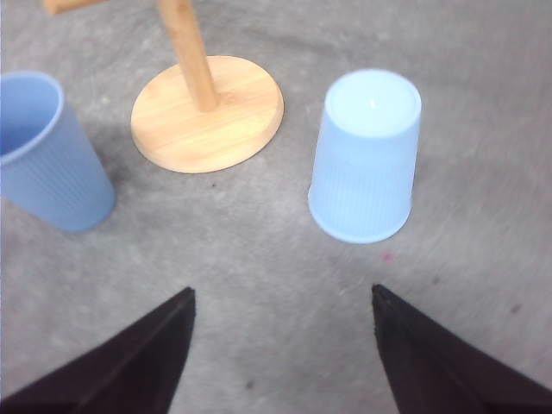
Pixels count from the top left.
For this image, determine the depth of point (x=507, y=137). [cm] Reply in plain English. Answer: Point (x=507, y=137) is at a depth of 34.6 centimeters.
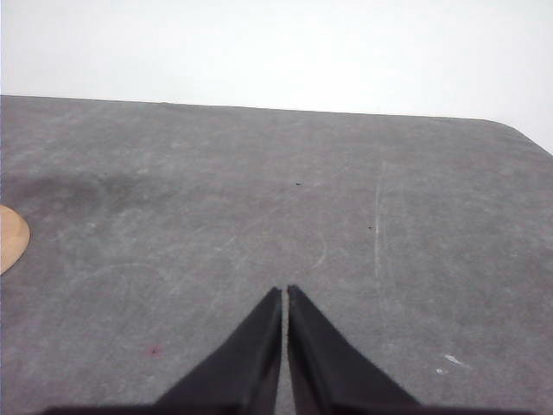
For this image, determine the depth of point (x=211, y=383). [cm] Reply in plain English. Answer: Point (x=211, y=383) is at a depth of 7.3 centimeters.
